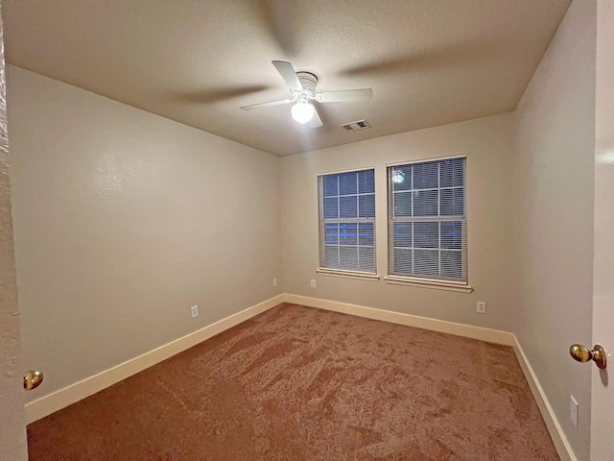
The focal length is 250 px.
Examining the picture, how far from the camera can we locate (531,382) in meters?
1.91

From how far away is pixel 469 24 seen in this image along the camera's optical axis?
139cm

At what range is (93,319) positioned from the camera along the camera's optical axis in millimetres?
2029

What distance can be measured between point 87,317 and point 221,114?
2.06 m

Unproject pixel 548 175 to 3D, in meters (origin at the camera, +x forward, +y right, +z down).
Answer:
(1.62, 1.54, -0.35)

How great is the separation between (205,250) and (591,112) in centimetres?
309

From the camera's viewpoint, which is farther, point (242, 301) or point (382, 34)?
point (242, 301)

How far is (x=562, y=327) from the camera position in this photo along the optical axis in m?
1.41

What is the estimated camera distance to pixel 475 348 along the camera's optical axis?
8.31 ft

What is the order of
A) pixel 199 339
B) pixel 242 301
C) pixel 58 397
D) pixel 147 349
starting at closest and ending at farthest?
pixel 58 397 < pixel 147 349 < pixel 199 339 < pixel 242 301

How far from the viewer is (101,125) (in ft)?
6.77

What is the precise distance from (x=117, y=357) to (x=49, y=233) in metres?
1.13

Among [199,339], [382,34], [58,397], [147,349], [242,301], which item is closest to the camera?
[382,34]

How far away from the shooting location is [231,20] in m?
1.35

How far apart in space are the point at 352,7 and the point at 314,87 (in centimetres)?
65

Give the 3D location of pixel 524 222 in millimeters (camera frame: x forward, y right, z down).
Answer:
(2160, 1844, -69)

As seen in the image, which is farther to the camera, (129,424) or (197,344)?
(197,344)

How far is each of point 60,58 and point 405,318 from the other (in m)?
3.82

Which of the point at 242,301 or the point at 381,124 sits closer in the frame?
the point at 381,124

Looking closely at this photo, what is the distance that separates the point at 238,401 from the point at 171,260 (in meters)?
1.47

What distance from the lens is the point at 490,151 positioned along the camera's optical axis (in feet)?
8.61

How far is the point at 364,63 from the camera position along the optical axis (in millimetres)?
1730

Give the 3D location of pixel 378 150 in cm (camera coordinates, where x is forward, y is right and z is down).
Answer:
(326, 92, -103)
